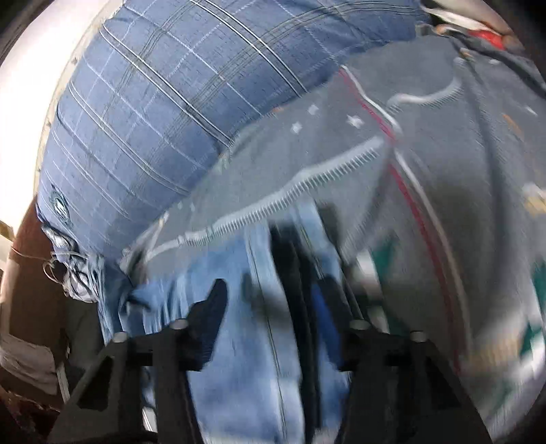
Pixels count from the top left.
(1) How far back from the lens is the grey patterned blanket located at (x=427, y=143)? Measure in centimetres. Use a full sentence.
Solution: In camera coordinates, the grey patterned blanket located at (x=427, y=143) has a depth of 12.8 cm.
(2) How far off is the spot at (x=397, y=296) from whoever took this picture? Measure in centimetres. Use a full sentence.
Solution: In this image, the depth of the spot at (x=397, y=296) is roughly 11.0 cm.
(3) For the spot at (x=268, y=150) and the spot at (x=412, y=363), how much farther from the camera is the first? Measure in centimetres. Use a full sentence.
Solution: How much farther the spot at (x=268, y=150) is than the spot at (x=412, y=363) from the camera: 21.9 cm.
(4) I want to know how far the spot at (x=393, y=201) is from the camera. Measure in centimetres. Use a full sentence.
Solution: Along the camera's viewing axis, the spot at (x=393, y=201) is 13.5 cm out.
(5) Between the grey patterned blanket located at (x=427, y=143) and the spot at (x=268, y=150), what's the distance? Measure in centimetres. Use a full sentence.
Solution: The 3D distance between the grey patterned blanket located at (x=427, y=143) and the spot at (x=268, y=150) comes to 19.7 cm.
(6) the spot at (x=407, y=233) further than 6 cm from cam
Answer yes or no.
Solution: yes
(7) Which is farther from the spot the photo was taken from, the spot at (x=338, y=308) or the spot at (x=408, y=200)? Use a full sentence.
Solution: When the spot at (x=338, y=308) and the spot at (x=408, y=200) are compared by camera distance, the farther is the spot at (x=408, y=200).
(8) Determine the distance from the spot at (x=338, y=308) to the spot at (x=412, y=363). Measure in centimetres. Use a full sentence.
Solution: The real-world distance between the spot at (x=338, y=308) and the spot at (x=412, y=363) is approximately 4.2 cm.
